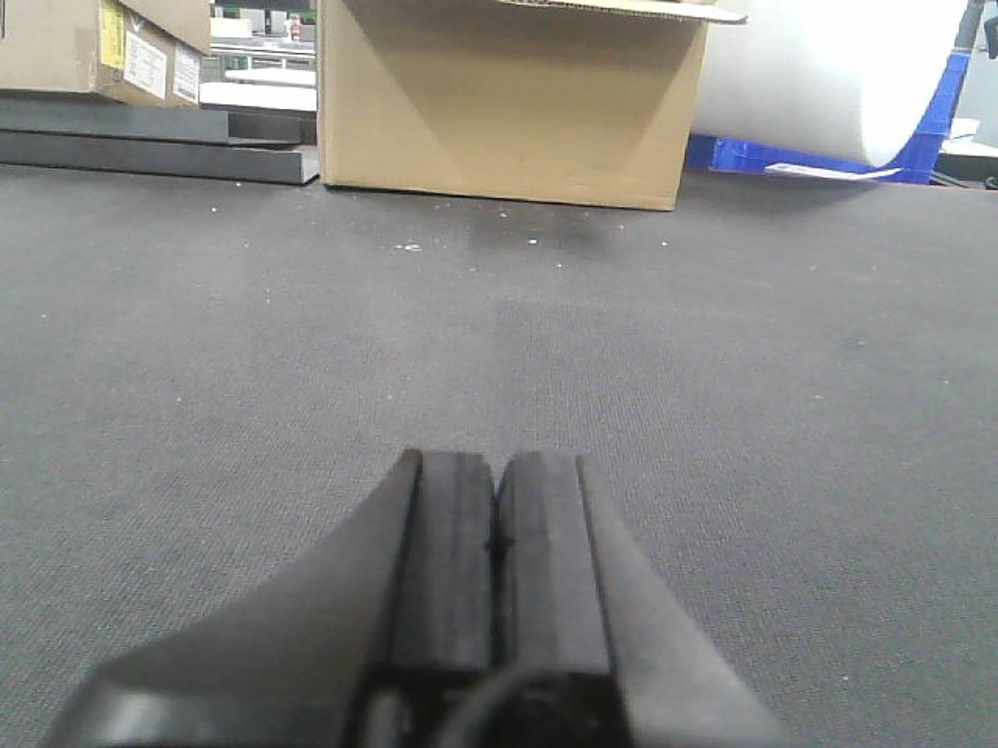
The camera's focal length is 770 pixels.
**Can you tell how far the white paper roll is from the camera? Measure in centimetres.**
approximately 98.8 cm

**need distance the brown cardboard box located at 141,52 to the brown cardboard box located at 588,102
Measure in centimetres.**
approximately 54.7 cm

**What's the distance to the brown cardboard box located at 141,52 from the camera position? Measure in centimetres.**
approximately 95.0 cm

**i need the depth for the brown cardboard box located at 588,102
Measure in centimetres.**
approximately 91.0 cm

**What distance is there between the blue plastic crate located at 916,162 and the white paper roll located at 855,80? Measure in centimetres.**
approximately 69.1 cm

